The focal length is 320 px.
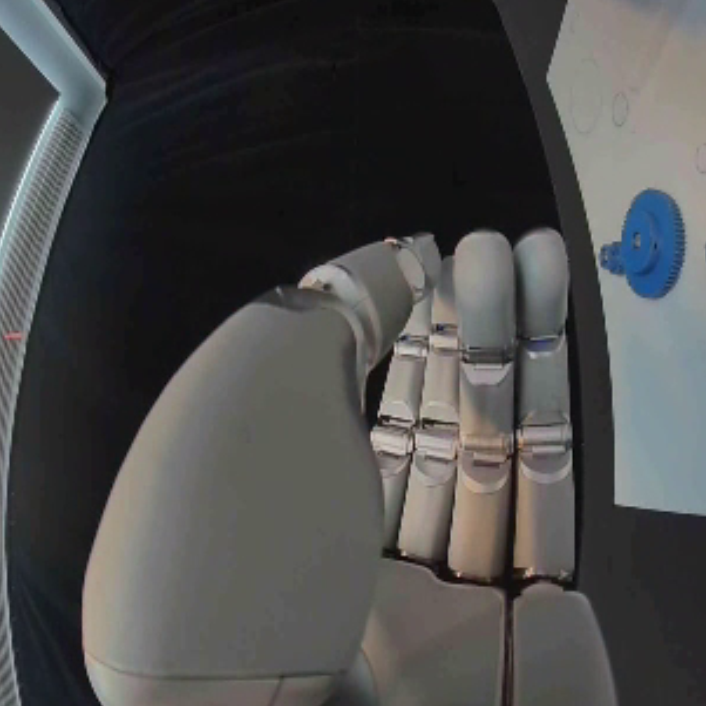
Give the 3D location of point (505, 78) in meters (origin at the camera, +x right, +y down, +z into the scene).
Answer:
(0.402, -0.573, 0.659)

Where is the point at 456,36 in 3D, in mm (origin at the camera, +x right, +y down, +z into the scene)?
(303, -726, 713)

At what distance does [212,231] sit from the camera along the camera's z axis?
2.611 ft

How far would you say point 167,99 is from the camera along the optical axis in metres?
1.056

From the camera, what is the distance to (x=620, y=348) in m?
0.215

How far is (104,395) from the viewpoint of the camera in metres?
0.868

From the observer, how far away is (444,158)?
2.134 feet

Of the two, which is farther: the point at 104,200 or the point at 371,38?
the point at 104,200

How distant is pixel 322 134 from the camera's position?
0.742 metres

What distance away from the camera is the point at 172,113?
1.014 metres

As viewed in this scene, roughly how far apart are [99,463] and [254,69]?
1.201m

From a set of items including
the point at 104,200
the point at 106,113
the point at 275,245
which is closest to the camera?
the point at 275,245

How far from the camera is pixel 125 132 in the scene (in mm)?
1152

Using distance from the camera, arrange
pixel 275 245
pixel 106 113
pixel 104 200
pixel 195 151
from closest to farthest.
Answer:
1. pixel 275 245
2. pixel 195 151
3. pixel 104 200
4. pixel 106 113

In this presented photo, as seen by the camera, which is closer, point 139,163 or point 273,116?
point 273,116

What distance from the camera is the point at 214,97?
93.1cm

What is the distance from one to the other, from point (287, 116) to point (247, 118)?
0.502 ft

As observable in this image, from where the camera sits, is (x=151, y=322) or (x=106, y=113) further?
(x=106, y=113)

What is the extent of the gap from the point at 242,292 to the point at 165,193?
525 mm

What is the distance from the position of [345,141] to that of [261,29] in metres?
0.693

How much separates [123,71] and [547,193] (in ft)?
7.610

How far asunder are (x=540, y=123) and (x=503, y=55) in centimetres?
55.2

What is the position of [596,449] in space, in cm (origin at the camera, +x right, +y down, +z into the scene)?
(24.0, 7.3, 25.2)
